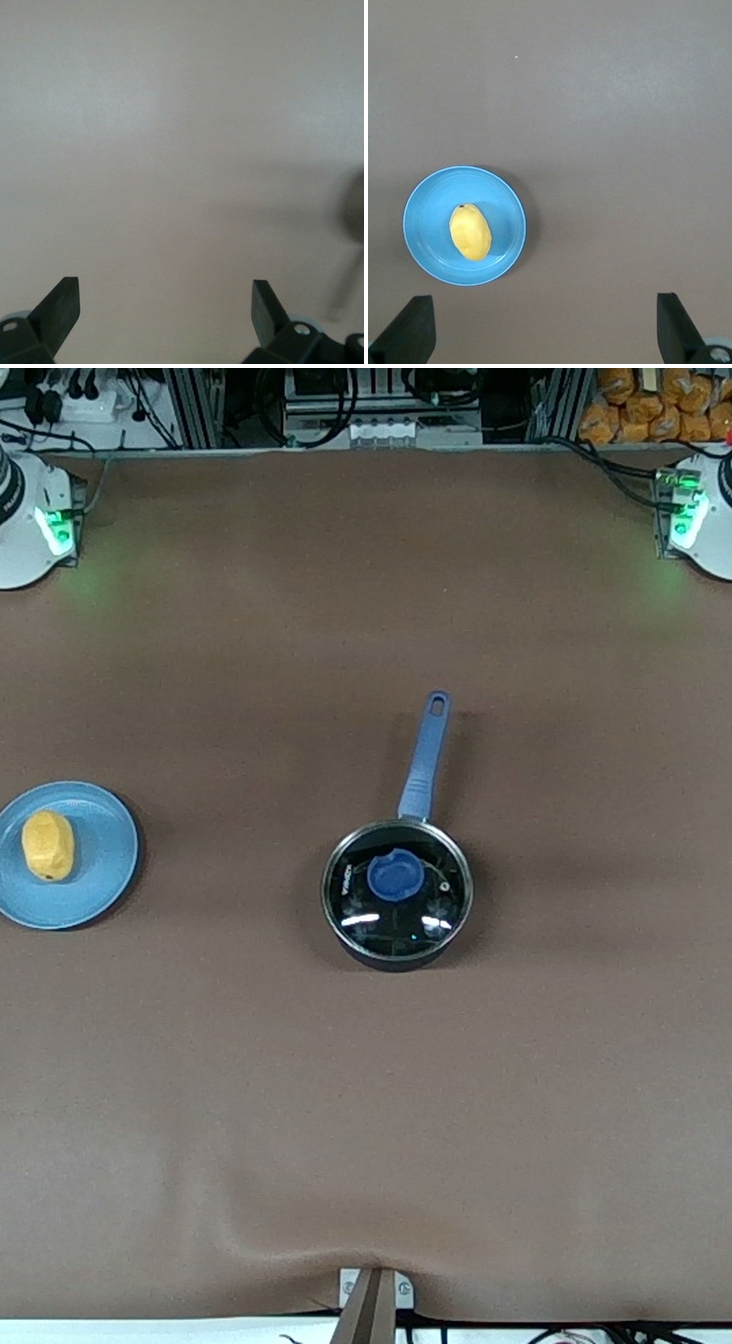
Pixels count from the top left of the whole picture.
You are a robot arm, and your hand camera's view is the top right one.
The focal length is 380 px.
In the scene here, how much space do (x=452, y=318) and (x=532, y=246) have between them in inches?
7.47

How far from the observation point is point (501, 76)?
1.960ft

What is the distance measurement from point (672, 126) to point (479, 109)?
1.023 feet

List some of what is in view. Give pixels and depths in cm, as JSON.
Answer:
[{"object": "potato", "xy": [471, 232], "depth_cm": 58.2}]

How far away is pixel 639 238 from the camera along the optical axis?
2.060 ft

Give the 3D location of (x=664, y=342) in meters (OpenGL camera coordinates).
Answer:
(0.042, -0.059, -0.139)

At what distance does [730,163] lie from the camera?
600 millimetres

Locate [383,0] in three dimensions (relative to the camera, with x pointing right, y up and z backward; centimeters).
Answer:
(-26.0, 28.4, -58.8)

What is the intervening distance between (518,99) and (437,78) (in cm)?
13.3

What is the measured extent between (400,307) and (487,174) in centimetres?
27.9

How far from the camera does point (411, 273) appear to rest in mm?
659

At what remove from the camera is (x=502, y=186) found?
2.022 feet

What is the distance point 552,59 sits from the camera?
58.9 centimetres

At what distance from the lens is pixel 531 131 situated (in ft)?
1.998

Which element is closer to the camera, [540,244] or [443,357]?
[540,244]

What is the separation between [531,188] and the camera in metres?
0.624

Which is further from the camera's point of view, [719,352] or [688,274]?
[688,274]

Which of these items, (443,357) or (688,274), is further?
(443,357)
